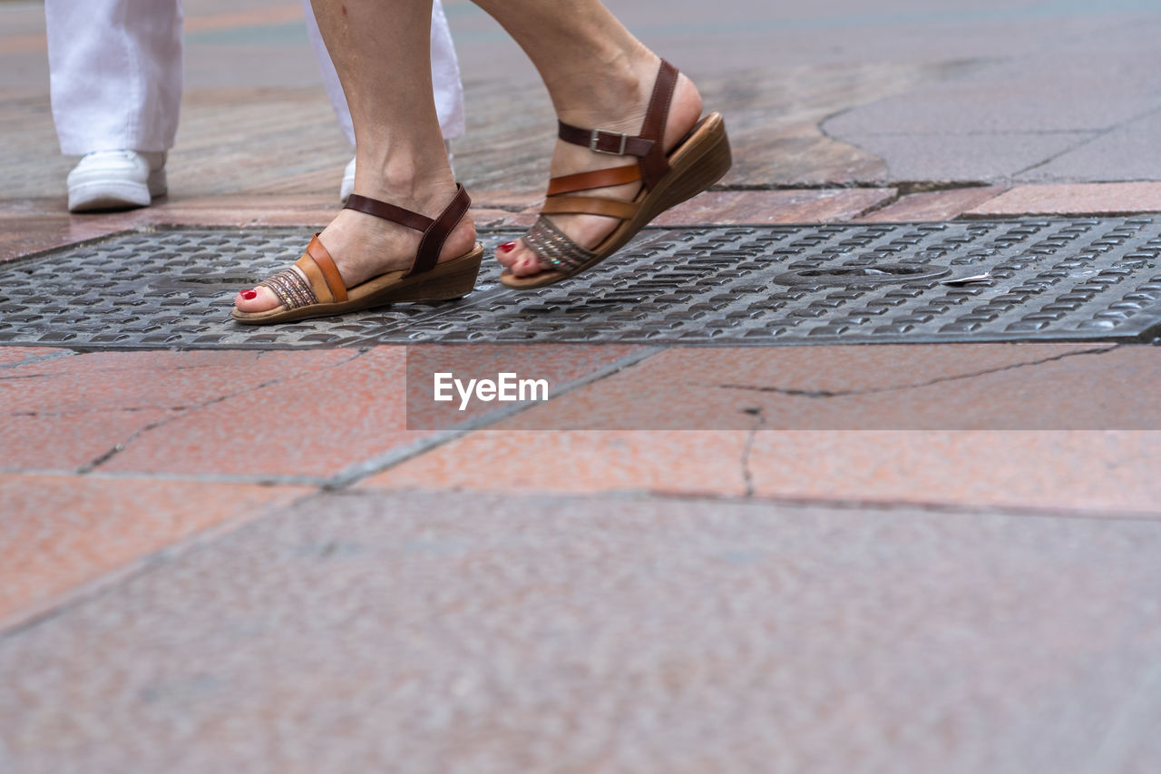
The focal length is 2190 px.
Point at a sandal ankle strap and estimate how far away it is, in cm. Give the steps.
Pixel: (638, 142)
Edge pixels: (596, 152), (676, 85)
Size in the image = sqrt((676 - 596)^2 + (152 - 85)^2) = 104 px
Real size ≈ 9.8 cm
Distance from the camera = focal length * real size / size in the image = 2190 * 9.8 / 104 = 206.4 cm
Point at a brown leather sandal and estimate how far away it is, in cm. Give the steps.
Pixel: (384, 289)
Edge pixels: (232, 314), (479, 244)
Size in the image = sqrt((479 - 232)^2 + (314 - 244)^2) = 257 px
Real size ≈ 24.7 cm
Distance from the camera = focal length * real size / size in the image = 2190 * 24.7 / 257 = 210.5 cm
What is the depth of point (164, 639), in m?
1.419
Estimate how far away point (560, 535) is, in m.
1.512
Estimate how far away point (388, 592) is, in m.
1.455
